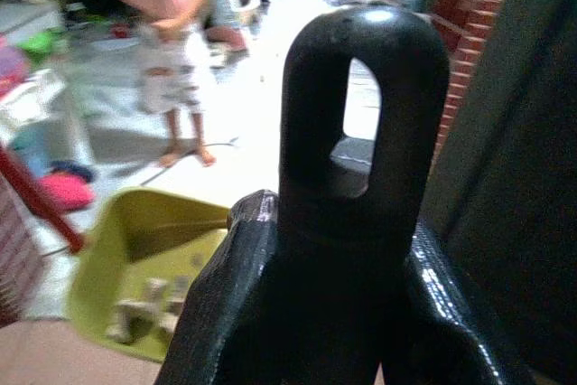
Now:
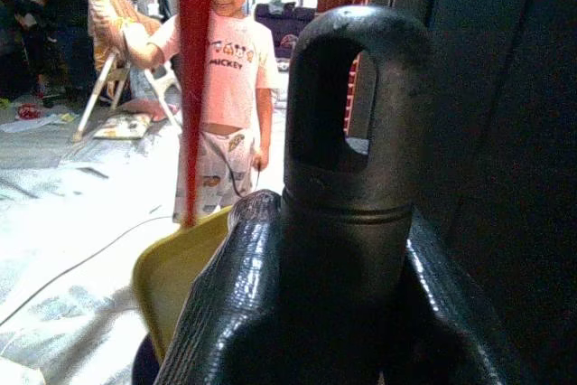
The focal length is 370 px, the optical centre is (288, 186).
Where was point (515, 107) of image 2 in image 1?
out of view
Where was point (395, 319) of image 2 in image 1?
on the gripper
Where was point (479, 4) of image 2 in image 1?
out of view
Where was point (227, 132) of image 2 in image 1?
hidden
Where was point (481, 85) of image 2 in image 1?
out of view
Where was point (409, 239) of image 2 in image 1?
on the gripper
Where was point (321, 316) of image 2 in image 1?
on the gripper
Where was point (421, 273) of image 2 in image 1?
on the gripper
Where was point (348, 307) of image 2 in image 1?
on the gripper
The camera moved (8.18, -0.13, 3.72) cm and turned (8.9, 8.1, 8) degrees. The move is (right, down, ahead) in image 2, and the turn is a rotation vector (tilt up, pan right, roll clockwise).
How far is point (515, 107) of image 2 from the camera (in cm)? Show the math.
Same point in image 1: out of view, so can't triangulate
Estimated depth ≈ 58.2 cm
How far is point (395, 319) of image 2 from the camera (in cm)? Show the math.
Same point in image 1: it moves with the camera, so can't triangulate
Estimated depth ≈ 6.5 cm
